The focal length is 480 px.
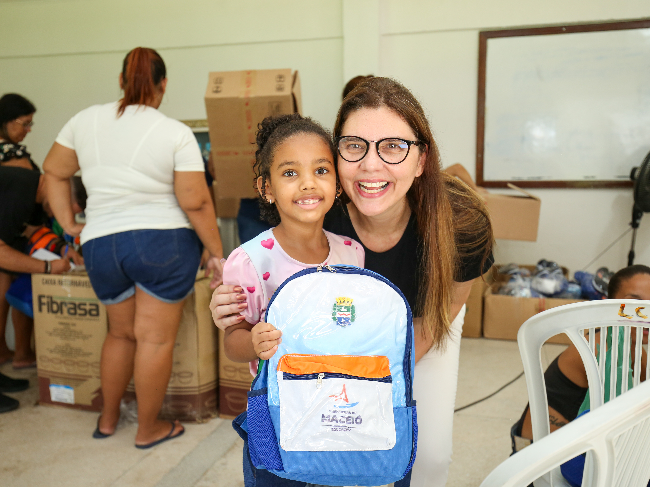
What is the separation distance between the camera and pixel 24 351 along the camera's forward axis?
2.99 m

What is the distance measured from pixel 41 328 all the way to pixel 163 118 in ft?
4.26

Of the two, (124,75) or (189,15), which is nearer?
(124,75)

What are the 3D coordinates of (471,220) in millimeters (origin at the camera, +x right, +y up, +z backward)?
(413, 66, -1354)

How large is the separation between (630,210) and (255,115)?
3.00 m

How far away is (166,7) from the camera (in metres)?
3.99

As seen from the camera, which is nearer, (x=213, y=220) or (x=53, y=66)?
(x=213, y=220)

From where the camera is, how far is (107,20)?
4.08 m

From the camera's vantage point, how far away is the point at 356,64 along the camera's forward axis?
12.3 feet

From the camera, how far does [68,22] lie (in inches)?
163

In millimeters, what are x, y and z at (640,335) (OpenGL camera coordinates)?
(698, -204, -1066)

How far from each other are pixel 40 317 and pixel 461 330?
2.06m

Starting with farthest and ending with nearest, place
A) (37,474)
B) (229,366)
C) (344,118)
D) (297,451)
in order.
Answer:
1. (229,366)
2. (37,474)
3. (344,118)
4. (297,451)

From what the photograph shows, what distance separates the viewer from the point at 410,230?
1.37 meters

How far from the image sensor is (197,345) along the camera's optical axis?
2260 millimetres

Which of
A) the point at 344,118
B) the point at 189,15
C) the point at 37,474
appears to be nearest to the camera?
the point at 344,118

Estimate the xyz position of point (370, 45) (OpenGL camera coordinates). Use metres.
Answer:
(0.35, 1.53, -3.72)

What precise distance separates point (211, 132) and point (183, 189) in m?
0.62

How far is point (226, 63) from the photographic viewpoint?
3972 mm

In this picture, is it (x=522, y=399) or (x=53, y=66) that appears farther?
(x=53, y=66)

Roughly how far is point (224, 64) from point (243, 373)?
8.99 feet

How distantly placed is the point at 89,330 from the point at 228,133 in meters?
1.20

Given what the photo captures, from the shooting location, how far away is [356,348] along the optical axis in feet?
3.29
